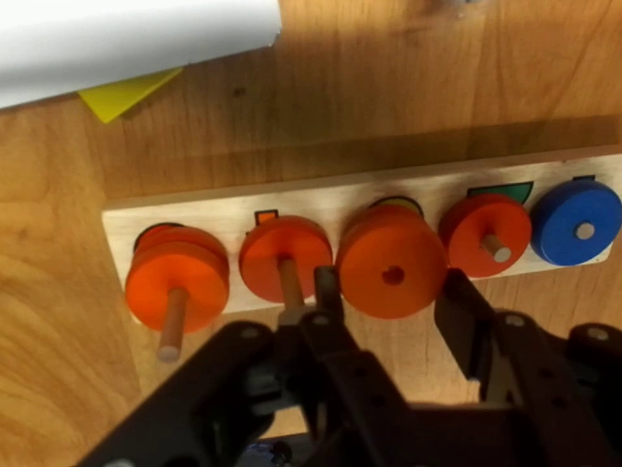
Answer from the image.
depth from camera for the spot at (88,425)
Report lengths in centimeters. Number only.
23.7

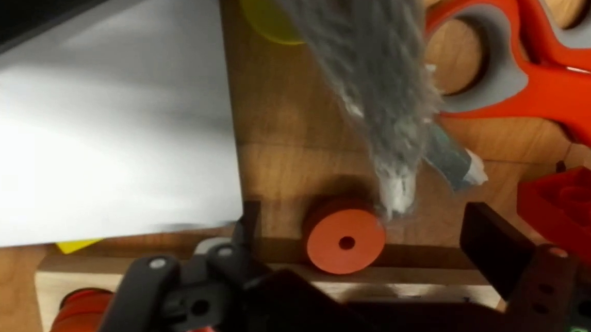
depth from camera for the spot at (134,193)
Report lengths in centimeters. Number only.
12.5

